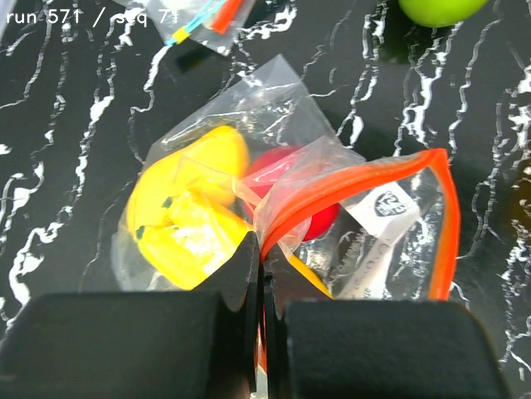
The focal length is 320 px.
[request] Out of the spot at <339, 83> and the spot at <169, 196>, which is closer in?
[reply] the spot at <169, 196>
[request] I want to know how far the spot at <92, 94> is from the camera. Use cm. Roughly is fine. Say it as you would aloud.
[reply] thirty centimetres
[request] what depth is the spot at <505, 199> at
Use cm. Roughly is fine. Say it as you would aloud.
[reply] thirty centimetres
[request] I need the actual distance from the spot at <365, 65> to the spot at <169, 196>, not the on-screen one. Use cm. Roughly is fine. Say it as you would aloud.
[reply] twenty-two centimetres
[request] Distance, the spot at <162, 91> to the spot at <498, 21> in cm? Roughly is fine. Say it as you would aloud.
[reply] thirty-three centimetres
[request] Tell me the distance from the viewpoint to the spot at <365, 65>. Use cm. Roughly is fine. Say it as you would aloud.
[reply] thirty-one centimetres
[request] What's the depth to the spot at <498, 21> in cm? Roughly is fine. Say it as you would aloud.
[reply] thirty-one centimetres
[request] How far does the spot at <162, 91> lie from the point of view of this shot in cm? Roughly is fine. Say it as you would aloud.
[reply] thirty centimetres
